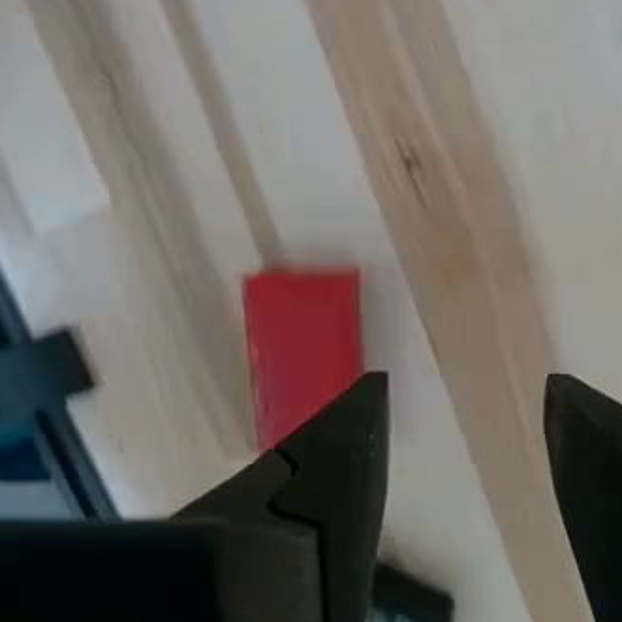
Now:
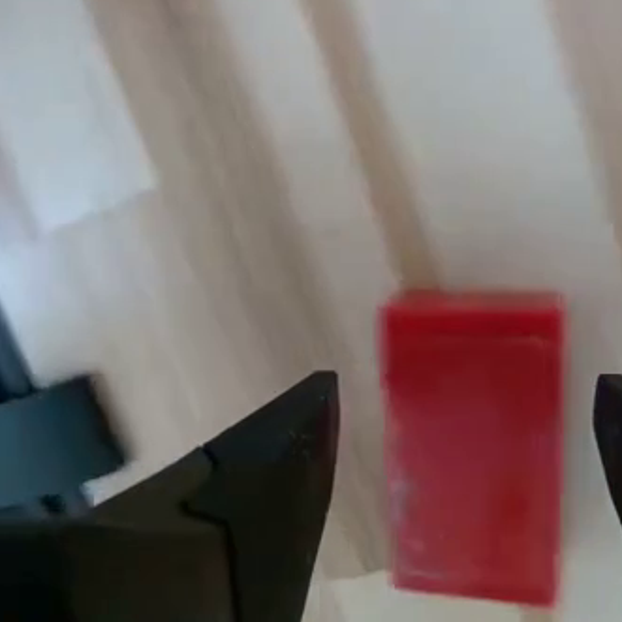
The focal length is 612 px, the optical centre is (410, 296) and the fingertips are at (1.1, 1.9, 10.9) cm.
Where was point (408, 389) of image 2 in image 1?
[259, 325]
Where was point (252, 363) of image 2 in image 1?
[174, 319]
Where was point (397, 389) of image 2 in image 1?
[252, 325]
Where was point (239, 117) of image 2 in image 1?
[160, 162]
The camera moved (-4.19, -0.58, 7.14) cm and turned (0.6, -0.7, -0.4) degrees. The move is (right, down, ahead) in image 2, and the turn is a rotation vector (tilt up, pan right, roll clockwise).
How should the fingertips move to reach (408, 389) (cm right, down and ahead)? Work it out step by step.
Same point in image 1: (259, 325)
Lens distortion: small
With the camera's turn undone = (259, 325) rotated by (-0.6, 0.7, 0.4) degrees = (267, 330)
Disparity in x = 267 - 408 = -141 px
Pixels from centre = 267 - 410 = -143 px
Depth = (focal length · move right - pixels from centre · move ahead) / disparity = (612 · (-4.19) - (-143) · 7.14) / (-141) = (-2564.28 - (-1021.02)) / (-141) = -1543.26 / (-141) = 10.9 cm
Right of the camera = (x - centre x) · depth / focal length = (408 - 410) · 10.9 / 612 = 0.0 cm
Down from the camera = (y - centre y) · depth / focal length = (389 - 296) · 10.9 / 612 = 1.7 cm
From the fingertips = (right, down, depth) - fingertips = (0.0, 1.7, 10.9) - (1.1, 1.9, 10.9) = (-1.1, -0.2, 0.0) cm
Between the fingers? yes
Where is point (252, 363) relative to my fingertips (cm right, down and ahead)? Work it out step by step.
Same point in image 1: (174, 319)
Lens distortion: small
With the camera's turn undone = (174, 319) rotated by (-0.6, 0.7, 0.4) degrees = (182, 324)
Disparity in x = 182 - 252 = -70 px
Pixels from centre = 182 - 410 = -228 px
Depth = (focal length · move right - pixels from centre · move ahead) / disparity = (612 · (-4.19) - (-228) · 7.14) / (-70) = (-2564.28 - (-1627.92)) / (-70) = -936.36 / (-70) = 13.4 cm
Right of the camera = (x - centre x) · depth / focal length = (252 - 410) · 13.4 / 612 = -3.5 cm
Down from the camera = (y - centre y) · depth / focal length = (363 - 296) · 13.4 / 612 = 1.5 cm
From the fingertips = (right, down, depth) - fingertips = (-3.5, 1.5, 13.4) - (1.1, 1.9, 10.9) = (-4.6, -0.4, 2.5) cm
Between the fingers? no
